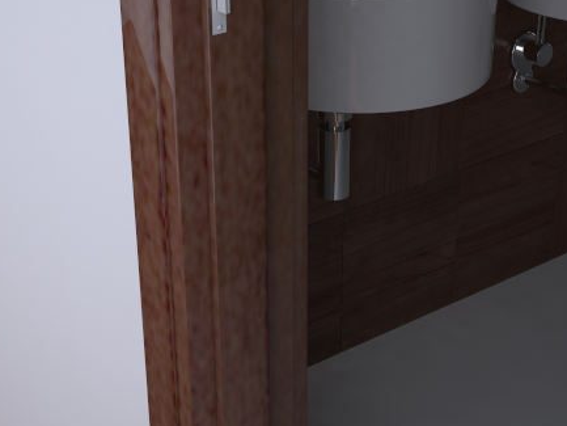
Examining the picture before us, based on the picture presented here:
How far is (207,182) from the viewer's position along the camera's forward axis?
1084mm

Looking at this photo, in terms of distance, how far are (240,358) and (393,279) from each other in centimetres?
124

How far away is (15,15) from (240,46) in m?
0.44

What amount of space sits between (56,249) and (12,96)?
200 mm

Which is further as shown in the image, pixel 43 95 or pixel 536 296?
pixel 536 296

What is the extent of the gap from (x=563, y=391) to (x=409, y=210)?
459 millimetres

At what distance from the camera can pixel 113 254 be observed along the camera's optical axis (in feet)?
4.38

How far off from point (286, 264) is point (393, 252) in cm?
116

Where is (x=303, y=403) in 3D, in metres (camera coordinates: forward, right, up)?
(1.31, 0.02, -0.21)

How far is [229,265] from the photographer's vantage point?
1124 millimetres

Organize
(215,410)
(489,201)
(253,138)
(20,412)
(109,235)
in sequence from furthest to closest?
(489,201) → (20,412) → (109,235) → (215,410) → (253,138)

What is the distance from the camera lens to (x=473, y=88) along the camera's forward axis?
5.58 feet

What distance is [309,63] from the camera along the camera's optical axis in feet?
5.30

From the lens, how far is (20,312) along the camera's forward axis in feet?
5.35

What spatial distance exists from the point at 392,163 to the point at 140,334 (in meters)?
1.03

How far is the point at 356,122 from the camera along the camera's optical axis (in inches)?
85.1

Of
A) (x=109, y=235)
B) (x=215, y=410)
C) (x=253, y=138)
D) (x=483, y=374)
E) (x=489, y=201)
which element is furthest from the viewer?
(x=489, y=201)

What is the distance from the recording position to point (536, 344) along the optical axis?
2.39m

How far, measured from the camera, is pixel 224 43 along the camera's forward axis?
103 centimetres

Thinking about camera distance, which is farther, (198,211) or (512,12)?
(512,12)

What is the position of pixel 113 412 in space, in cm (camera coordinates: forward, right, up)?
(146, -22, -25)

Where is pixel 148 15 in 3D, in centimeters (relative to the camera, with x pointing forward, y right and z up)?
(102, -12, 17)

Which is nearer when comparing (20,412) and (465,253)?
(20,412)
